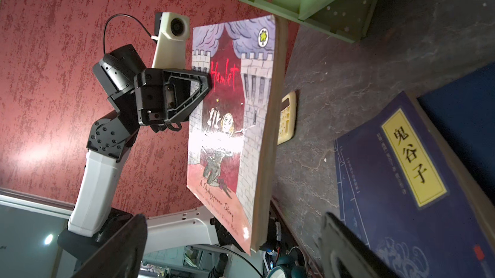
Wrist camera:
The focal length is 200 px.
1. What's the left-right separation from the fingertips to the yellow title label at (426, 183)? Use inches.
right by 6.8 in
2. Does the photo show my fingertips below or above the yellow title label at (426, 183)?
below
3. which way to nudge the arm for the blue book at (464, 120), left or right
right
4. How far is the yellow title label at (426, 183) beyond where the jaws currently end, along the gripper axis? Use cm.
7.2 cm
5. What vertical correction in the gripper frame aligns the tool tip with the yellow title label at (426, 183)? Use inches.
down by 1.8 in
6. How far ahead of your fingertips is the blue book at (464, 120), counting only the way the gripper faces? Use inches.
3.8 in
